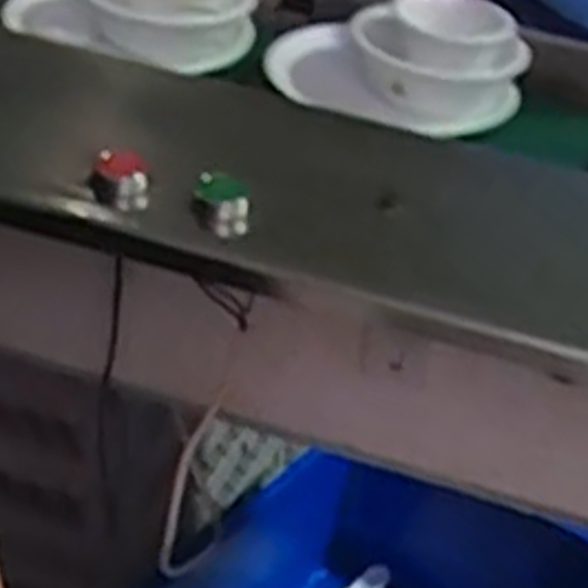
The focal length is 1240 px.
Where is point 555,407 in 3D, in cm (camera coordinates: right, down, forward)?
(16.3, 7.1, 76.1)

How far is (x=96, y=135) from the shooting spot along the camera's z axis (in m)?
0.778

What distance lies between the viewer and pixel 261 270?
57.3 centimetres

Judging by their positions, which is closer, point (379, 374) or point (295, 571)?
point (379, 374)

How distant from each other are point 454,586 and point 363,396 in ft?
2.709

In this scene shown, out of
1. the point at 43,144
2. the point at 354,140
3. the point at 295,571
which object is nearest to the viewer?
the point at 354,140

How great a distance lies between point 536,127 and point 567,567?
2.748 ft

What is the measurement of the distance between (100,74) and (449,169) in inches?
9.09

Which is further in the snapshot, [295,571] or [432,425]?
[295,571]

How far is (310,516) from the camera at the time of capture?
1.600 meters

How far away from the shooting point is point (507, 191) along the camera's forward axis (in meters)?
0.661

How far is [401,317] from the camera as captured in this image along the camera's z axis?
57.1 centimetres

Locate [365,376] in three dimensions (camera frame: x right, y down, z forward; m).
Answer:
(0.047, 0.054, 0.813)

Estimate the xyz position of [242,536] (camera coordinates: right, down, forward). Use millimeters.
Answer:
(-64, 303, 1564)

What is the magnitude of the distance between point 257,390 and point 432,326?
0.987ft

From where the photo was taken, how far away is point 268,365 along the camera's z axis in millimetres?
825

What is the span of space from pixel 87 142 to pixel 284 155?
14.0 cm

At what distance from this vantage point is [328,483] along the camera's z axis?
160.0cm

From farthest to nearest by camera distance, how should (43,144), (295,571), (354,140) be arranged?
1. (295,571)
2. (43,144)
3. (354,140)

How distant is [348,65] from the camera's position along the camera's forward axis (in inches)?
32.10

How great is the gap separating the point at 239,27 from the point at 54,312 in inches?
9.14

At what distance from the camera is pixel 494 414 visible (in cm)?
79.0
